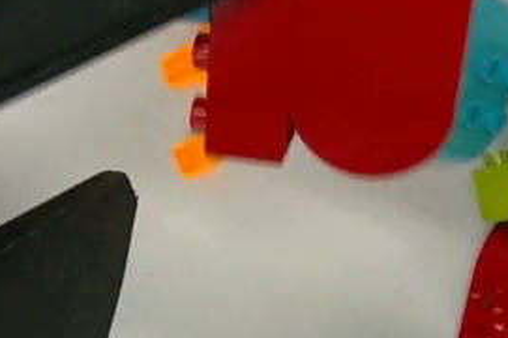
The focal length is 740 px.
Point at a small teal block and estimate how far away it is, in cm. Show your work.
Pixel: (501, 36)
Edges: (473, 158), (507, 2)
Apparent size = √((507 − 473)² + (158 − 2)²) = 160 px
True size ≈ 5.5 cm
Distance = focal length × true size / apparent size = 740 × 5.5 / 160 = 25.4 cm
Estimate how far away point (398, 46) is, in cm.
16.6
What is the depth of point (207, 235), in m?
0.35
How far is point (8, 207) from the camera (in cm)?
41.5
